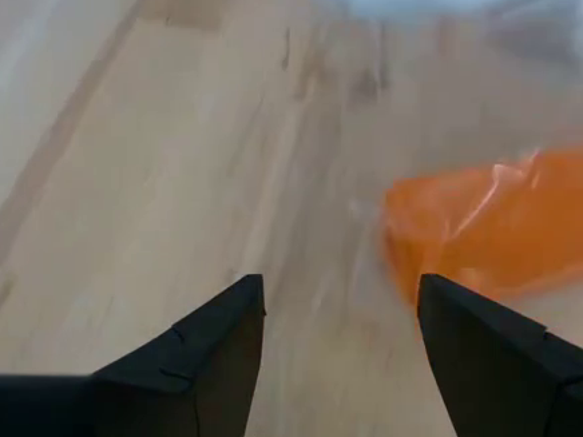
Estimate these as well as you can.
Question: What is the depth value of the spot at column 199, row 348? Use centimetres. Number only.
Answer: 6.8

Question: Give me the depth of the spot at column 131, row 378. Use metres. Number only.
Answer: 0.058

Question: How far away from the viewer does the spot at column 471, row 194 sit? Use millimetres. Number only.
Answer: 174

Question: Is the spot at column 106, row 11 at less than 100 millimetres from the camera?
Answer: No

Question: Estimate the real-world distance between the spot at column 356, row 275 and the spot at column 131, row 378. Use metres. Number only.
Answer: 0.119

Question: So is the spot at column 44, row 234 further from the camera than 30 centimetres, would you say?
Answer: No

